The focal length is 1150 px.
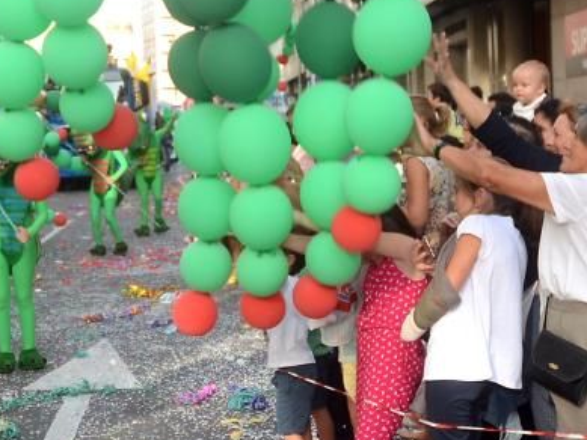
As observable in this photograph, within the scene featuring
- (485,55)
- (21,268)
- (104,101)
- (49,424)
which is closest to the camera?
(104,101)

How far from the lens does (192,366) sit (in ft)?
27.1

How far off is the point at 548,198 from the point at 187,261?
3.97 feet

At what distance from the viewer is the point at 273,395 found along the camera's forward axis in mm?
7331

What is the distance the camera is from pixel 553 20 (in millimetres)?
20461

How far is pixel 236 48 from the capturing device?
3.70 meters

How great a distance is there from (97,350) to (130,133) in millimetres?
5117

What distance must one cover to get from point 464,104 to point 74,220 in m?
16.9

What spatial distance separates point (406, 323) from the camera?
4565 mm

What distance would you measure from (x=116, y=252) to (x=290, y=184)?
36.7ft

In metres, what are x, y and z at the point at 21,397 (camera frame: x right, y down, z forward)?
(-1.76, 1.15, 7.36)

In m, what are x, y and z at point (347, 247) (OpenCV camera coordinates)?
(0.17, 0.09, 3.71)

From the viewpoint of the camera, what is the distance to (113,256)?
1494 cm

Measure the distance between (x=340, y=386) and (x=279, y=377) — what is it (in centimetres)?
81

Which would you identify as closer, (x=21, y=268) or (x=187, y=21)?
(x=187, y=21)

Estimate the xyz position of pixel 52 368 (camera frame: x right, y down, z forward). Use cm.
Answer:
(-174, 108, 822)

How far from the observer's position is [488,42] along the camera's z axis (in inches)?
1042

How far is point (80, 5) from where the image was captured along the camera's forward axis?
351 cm

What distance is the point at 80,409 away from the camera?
7.11 meters

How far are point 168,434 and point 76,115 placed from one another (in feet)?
10.6

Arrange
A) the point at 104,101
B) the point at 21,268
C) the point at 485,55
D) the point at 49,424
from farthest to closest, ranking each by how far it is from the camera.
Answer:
the point at 485,55 > the point at 21,268 > the point at 49,424 > the point at 104,101

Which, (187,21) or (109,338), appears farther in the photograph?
(109,338)

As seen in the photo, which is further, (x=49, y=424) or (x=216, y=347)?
(x=216, y=347)
